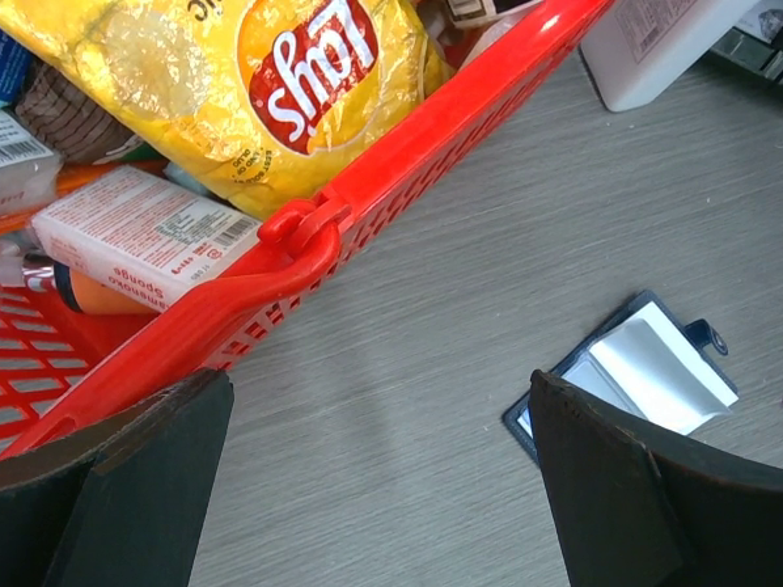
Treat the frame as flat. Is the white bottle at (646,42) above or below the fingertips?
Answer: In the frame, the white bottle at (646,42) is above the fingertips.
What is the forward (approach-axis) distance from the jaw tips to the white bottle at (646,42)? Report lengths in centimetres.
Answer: Estimated 30.5 centimetres.
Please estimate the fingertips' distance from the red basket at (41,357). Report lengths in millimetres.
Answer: 230 millimetres, roughly.
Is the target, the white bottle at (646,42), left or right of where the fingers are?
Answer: Right, as far as I can tell.
